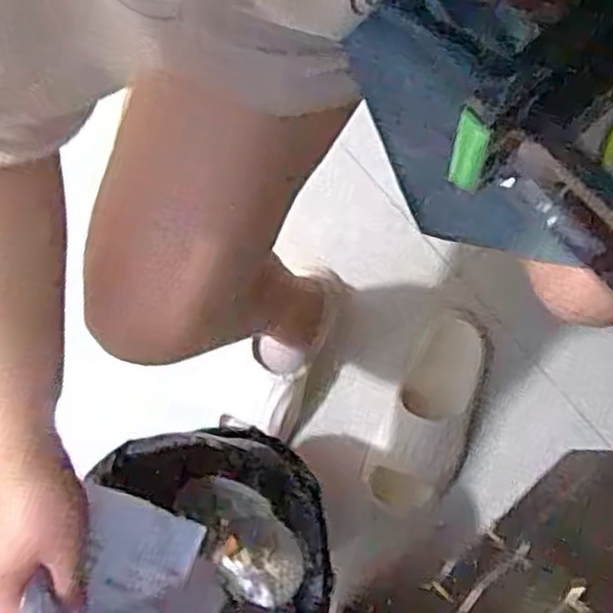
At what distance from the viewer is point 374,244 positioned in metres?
1.014

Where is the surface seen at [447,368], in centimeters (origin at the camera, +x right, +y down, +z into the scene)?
(18.5, 8.0, 94.1)

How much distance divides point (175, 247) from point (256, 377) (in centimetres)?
45.4

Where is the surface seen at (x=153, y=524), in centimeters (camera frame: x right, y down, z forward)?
(-11.5, 16.6, 58.1)

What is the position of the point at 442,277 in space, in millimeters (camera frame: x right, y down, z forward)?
(184, -39, 975)

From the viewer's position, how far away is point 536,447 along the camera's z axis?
2.994ft

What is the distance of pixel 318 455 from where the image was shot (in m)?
0.983

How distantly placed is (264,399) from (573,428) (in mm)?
386

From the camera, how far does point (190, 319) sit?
526 mm

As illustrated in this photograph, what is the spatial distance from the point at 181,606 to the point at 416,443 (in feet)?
1.348

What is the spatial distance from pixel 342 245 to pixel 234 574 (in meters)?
0.445

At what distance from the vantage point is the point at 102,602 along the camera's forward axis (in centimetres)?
54.0

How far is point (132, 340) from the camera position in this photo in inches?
21.12

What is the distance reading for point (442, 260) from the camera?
0.978 metres

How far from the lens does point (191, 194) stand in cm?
48.4

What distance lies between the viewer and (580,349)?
0.914 m
